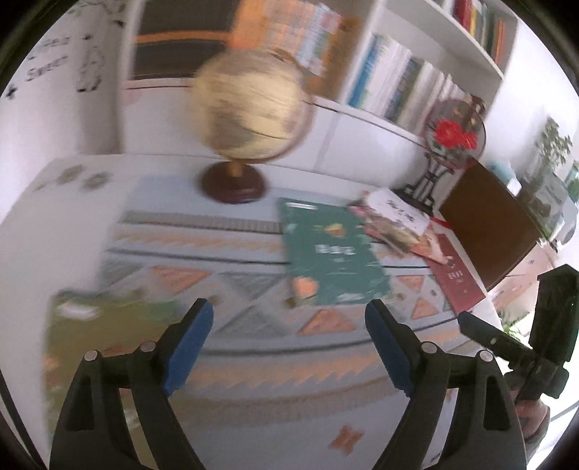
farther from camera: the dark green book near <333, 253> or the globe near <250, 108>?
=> The dark green book
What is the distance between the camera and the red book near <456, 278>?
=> 411 mm
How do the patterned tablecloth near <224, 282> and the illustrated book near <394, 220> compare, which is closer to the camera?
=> The patterned tablecloth
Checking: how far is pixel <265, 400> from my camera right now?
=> 193 mm
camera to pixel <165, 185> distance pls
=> 375 mm
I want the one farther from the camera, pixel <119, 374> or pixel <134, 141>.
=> Pixel <134, 141>
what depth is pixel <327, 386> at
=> 218 mm
